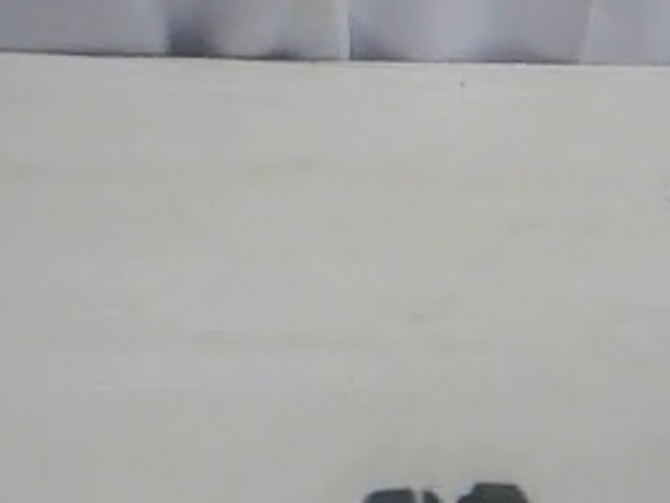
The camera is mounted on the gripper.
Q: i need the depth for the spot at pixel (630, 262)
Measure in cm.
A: 49.8 cm
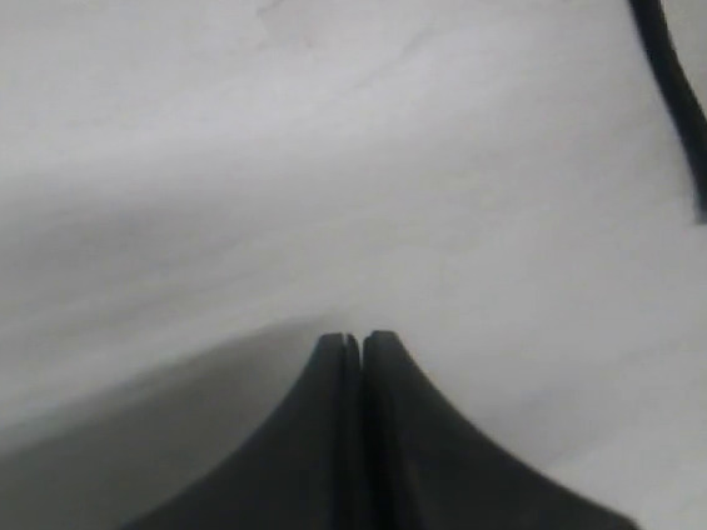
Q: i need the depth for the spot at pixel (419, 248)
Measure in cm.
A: 16.6 cm
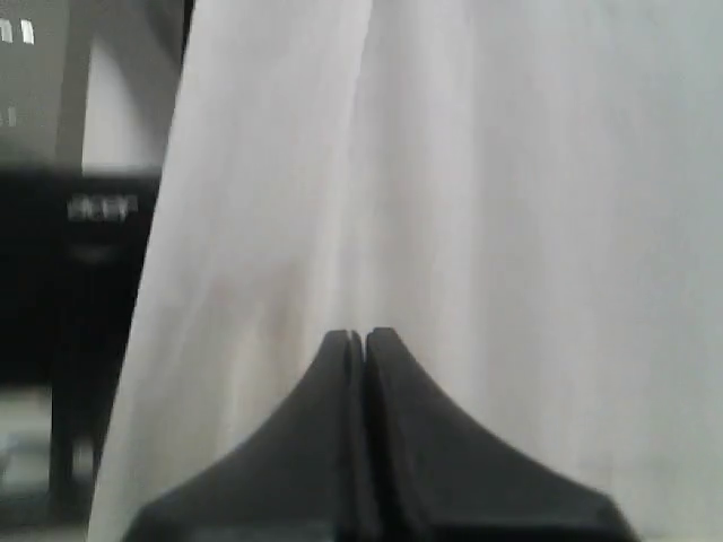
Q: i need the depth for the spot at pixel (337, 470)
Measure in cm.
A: 6.5 cm
